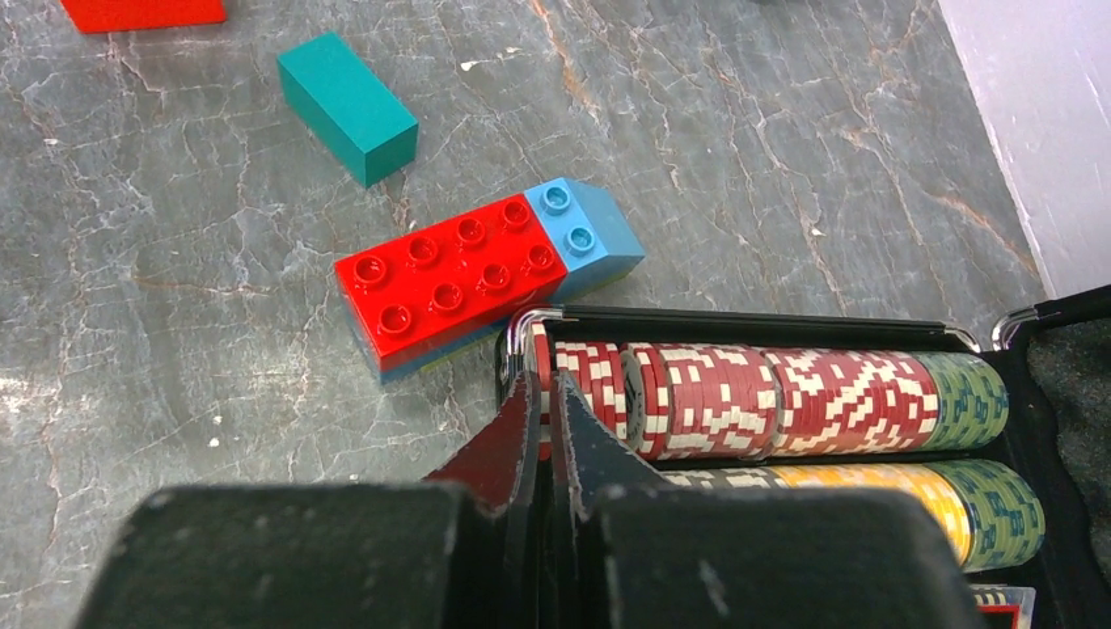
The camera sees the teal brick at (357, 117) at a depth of 20 centimetres.
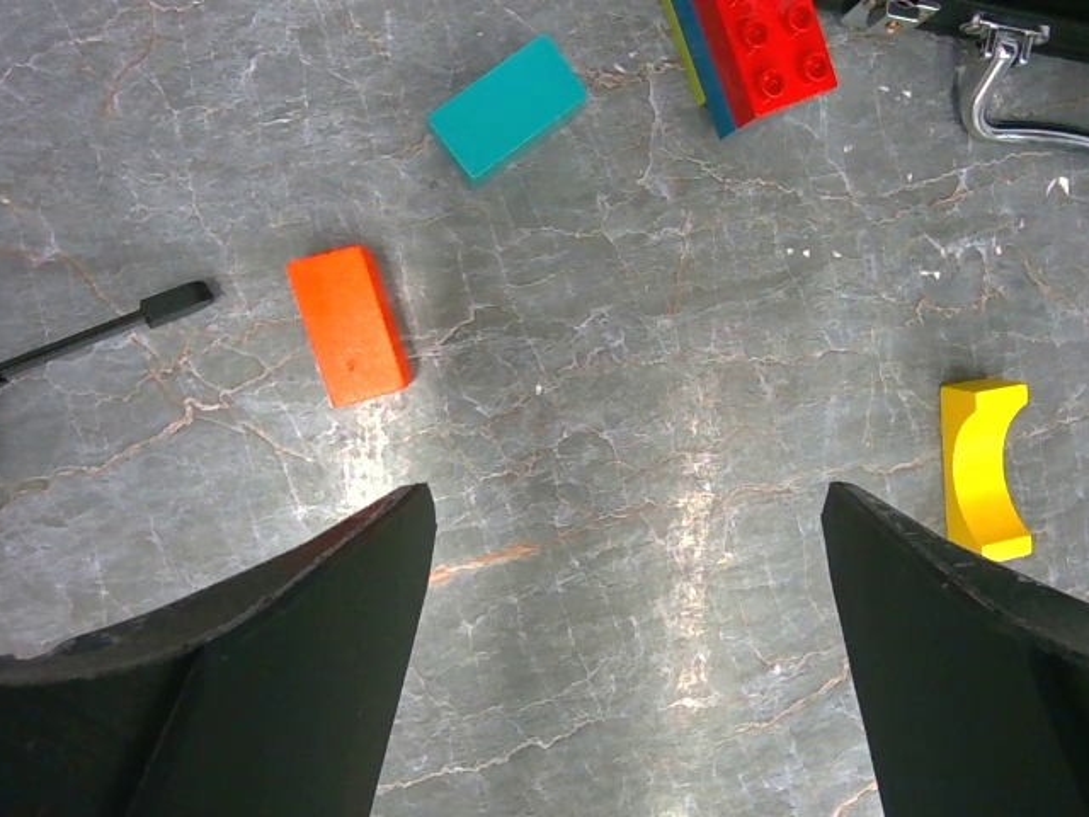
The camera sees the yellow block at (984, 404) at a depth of 30 centimetres.
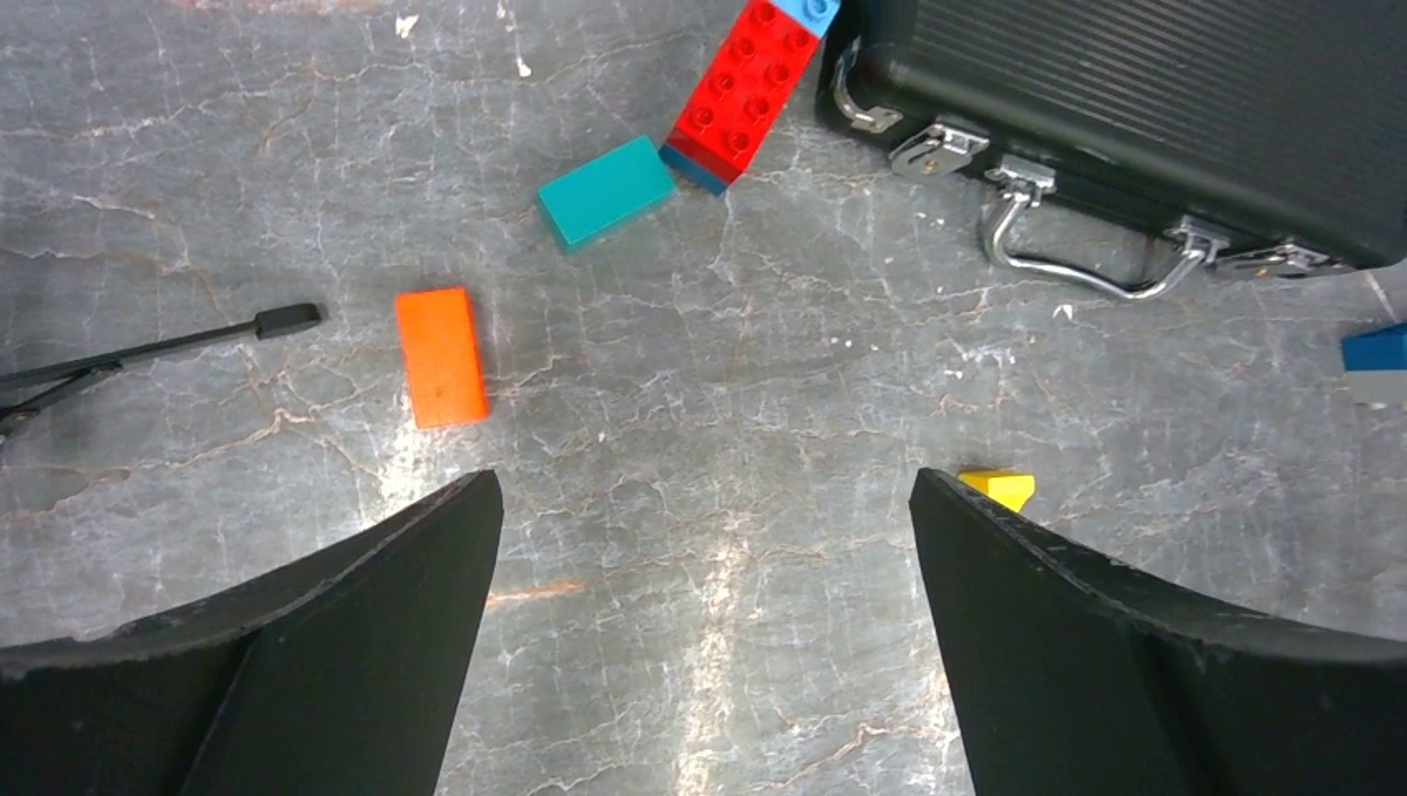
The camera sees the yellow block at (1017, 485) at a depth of 33 centimetres.
